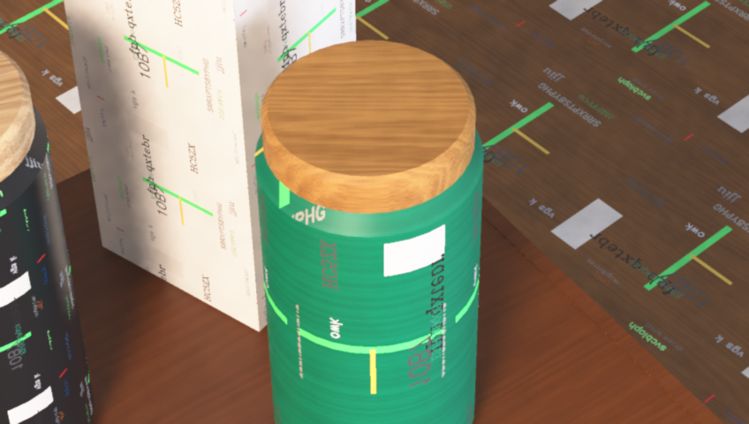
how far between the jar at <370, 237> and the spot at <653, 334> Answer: Roughly 31.4in.
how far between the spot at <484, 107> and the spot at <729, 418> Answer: Roughly 13.2in.
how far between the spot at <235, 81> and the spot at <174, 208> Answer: Roughly 3.3in.
